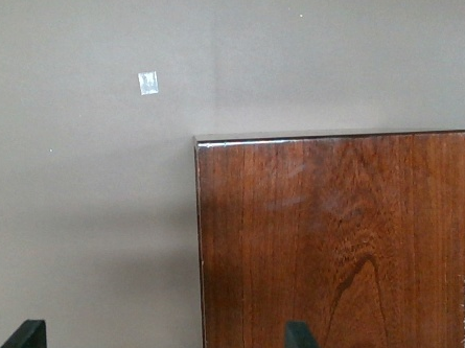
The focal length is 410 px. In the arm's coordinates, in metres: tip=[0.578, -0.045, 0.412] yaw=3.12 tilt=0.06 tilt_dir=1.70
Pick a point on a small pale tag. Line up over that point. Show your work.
Small pale tag: at (149, 82)
Going straight down, the gripper lands at: (181, 177)
Offset right in the image ≈ -0.041 m
Offset up in the image ≈ 0.134 m
Image right, in the arm's axes = (cos(yaw), sin(yaw)) = (cos(3.12), sin(3.12)) = (-1.000, 0.022)
Image up, in the arm's axes = (-sin(yaw), cos(yaw)) = (-0.022, -1.000)
Move = offset right × image right + offset up × image up = -0.041 × (-1.000, 0.022) + 0.134 × (-0.022, -1.000) = (0.038, -0.135) m
New position = tip + move = (0.578, -0.045) + (0.038, -0.135) = (0.616, -0.180) m
Distance to move = √(0.038² + (-0.135)²) = 0.140 m
Already lined up (within 0.02 m)? 0.140 ≥ 0.02, so no
